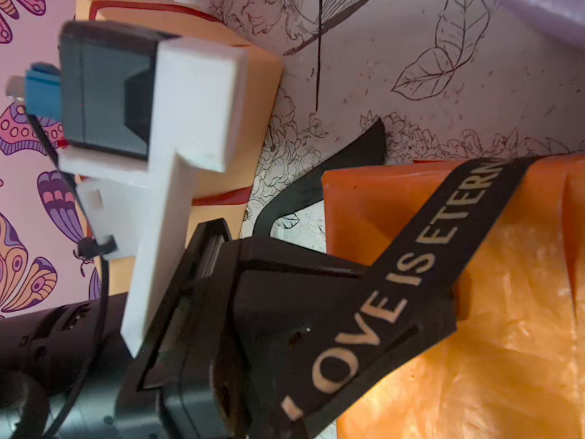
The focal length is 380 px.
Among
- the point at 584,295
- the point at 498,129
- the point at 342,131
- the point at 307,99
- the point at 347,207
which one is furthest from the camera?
the point at 307,99

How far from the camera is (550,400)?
12.4cm

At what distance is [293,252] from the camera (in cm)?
14.2

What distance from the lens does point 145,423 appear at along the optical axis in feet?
0.31

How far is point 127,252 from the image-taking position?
12.7 centimetres

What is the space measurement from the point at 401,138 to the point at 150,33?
0.604ft

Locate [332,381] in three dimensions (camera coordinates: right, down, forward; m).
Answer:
(0.009, 0.035, 0.088)

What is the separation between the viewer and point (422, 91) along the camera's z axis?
0.761 ft

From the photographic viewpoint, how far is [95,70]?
94 mm

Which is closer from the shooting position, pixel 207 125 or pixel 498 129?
pixel 207 125

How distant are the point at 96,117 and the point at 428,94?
19.3 centimetres

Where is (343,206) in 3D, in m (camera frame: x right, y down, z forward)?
(0.024, -0.006, 0.179)

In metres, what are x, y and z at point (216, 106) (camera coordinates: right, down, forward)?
(-0.020, -0.027, 0.095)

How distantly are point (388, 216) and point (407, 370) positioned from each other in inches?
2.44

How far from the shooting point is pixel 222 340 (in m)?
0.11

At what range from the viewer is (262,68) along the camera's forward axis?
12.28 inches

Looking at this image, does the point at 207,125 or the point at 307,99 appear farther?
the point at 307,99

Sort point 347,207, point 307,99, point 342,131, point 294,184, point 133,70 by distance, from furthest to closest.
point 294,184 → point 307,99 → point 342,131 → point 347,207 → point 133,70

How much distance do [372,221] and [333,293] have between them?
0.164 feet

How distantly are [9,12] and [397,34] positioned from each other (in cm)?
62.4

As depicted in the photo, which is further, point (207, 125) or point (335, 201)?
point (335, 201)

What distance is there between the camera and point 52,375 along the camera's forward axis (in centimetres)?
13.3
